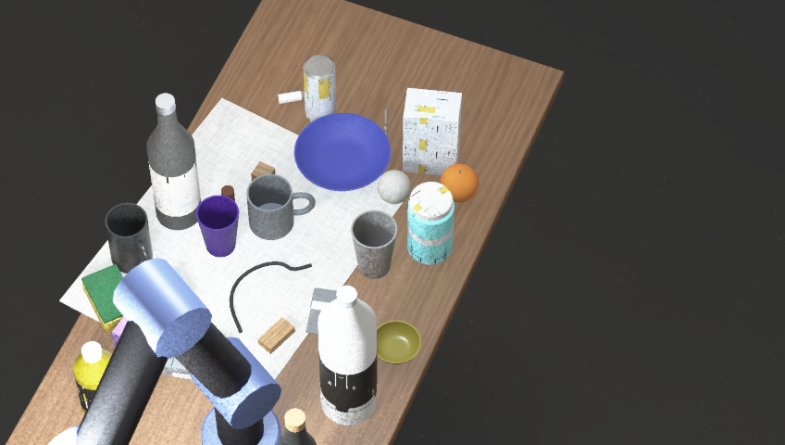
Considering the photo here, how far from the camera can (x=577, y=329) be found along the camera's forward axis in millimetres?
4411

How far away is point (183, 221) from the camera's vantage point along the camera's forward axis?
3.77m

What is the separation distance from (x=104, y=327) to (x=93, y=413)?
1.848ft

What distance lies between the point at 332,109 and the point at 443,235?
0.34 metres

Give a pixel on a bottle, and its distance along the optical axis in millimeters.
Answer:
[347,358], 3416 millimeters

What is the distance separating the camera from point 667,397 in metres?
4.33

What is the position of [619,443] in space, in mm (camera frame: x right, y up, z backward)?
(422, -410, -4272)

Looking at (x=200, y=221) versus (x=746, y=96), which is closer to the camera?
(x=200, y=221)

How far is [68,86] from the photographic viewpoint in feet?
15.54

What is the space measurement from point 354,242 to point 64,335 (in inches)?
37.22

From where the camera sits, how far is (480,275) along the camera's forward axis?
4479mm

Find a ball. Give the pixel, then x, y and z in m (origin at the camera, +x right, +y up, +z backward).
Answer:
[393,186], at (0.002, 0.059, -3.774)

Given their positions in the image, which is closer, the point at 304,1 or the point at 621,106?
the point at 304,1

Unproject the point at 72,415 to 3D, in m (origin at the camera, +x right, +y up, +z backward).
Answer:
(-0.500, -0.302, -3.591)

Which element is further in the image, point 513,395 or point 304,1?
point 513,395

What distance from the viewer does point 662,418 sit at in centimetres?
430.2

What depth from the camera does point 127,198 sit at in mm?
4578

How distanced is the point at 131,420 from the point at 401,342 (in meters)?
0.67

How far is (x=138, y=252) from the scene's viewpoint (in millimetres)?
3693
